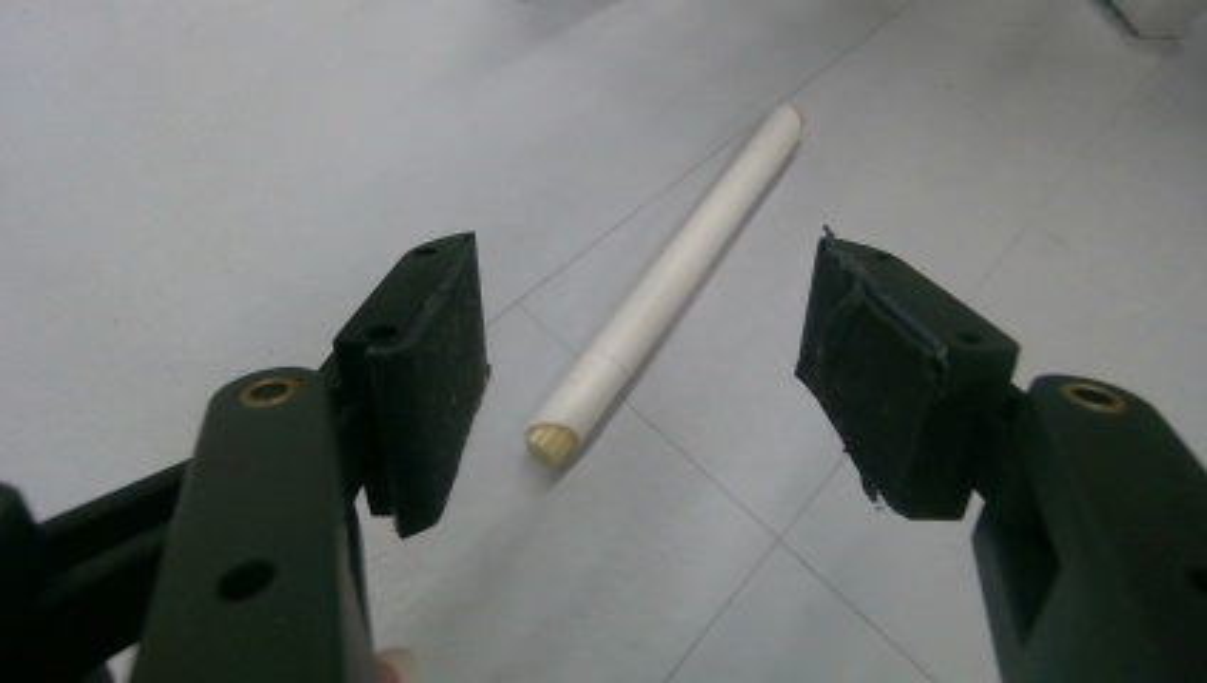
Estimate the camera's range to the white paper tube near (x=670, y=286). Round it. About 17 cm.
